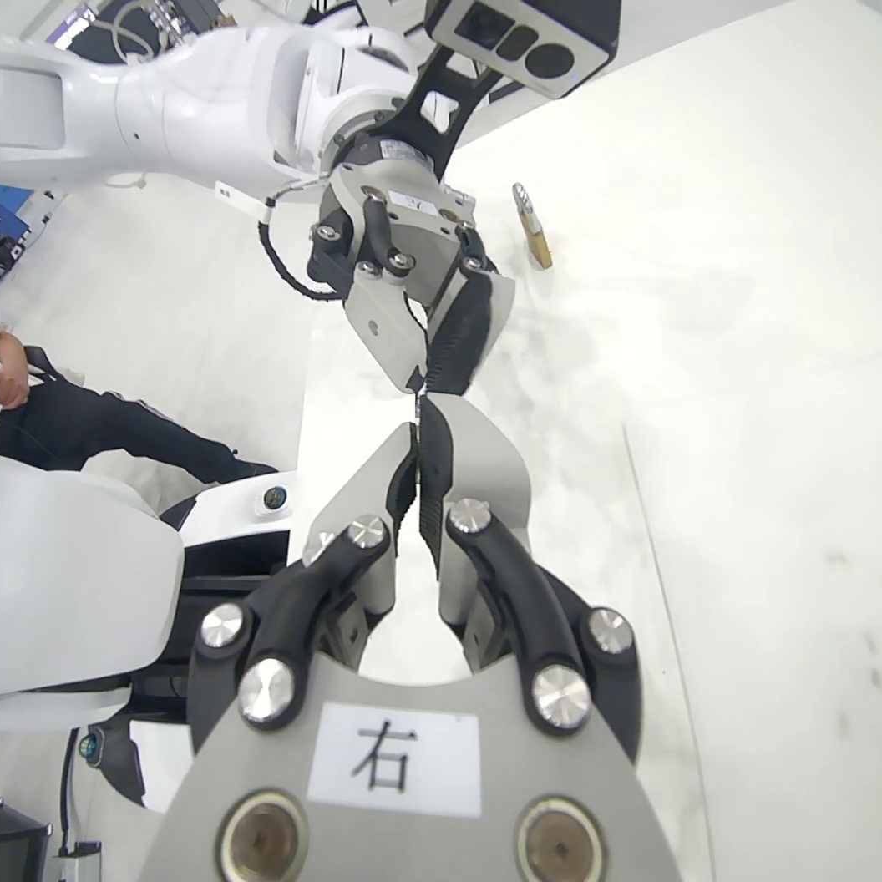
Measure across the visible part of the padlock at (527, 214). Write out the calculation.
Physical size ≈ 7.1 cm
Endpoints: (517, 183), (545, 269)
Size in the image = √((545 - 517)² + (269 - 183)²) = 90 px
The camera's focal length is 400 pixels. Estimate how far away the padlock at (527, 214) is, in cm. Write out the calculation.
Depth = focal length · physical size / size in the image = 400 · 7.1 / 90 = 31.6 cm
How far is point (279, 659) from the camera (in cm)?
6.2
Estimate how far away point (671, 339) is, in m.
0.25
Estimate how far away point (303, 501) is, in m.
0.34
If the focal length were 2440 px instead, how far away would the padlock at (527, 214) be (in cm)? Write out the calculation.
Depth = focal length · physical size / size in the image = 2440 · 7.1 / 90 = 192.5 cm
